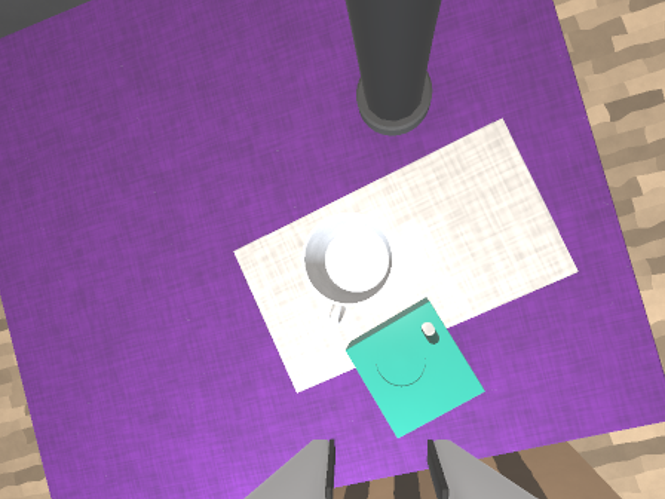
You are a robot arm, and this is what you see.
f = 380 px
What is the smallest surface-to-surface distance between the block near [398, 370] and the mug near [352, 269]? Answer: 2.9 centimeters
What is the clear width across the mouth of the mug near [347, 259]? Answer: 8.9 centimeters
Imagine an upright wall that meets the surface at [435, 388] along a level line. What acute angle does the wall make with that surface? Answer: 90 degrees
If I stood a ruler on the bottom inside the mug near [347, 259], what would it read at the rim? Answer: 8.6 centimeters
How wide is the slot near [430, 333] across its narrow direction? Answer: 1.4 centimeters
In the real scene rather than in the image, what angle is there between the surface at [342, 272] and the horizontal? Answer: 0 degrees
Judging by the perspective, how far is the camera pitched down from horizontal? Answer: 80 degrees
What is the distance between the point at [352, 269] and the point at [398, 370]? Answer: 13.1 centimeters
